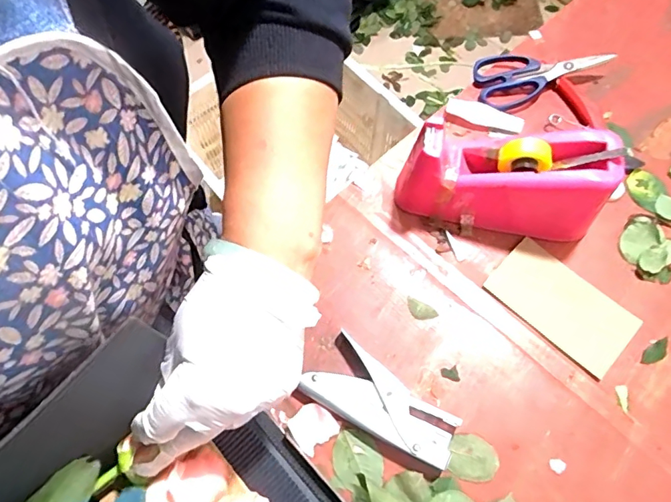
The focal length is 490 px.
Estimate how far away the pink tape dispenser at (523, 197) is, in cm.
50.4
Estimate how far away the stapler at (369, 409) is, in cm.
45.3
